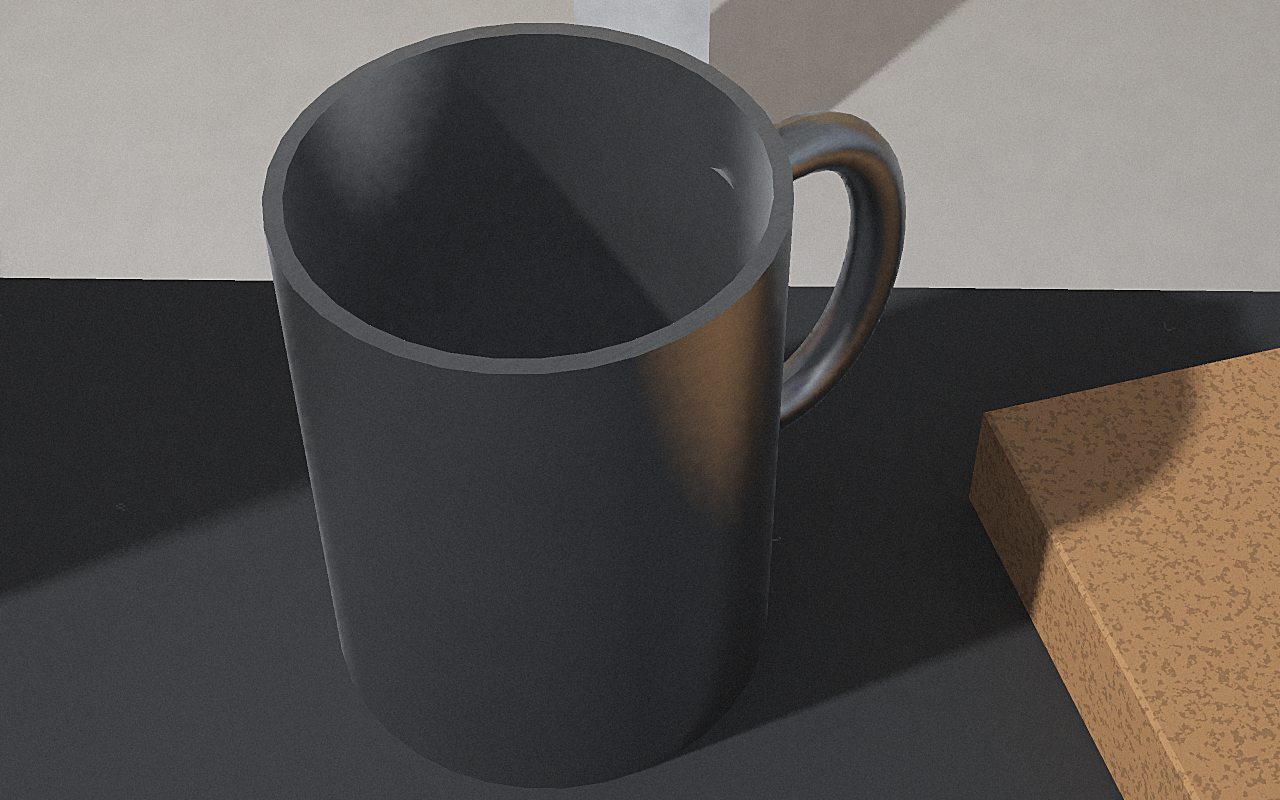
Point 1168,326 and point 1231,132: which one is nearer to the camera?
Answer:
That's point 1168,326.
Point 222,306 and the mug at 573,484: which one is nearer to the camera?
Answer:
That's the mug at 573,484.
Point 131,45 and point 1122,646: which one is nearer to the camera?
Answer:
That's point 1122,646.
What's the distance to point 1041,75 from the camera position?
Answer:
Maybe 192.9 cm.
Please tell me the depth of point 258,255 as seen from the camera.
Answer:
Estimated at 176.8 cm.
Roughly how far is the mug at 573,484 from point 1041,75 in the actual scene?
Answer:
Estimated: 170.2 cm.
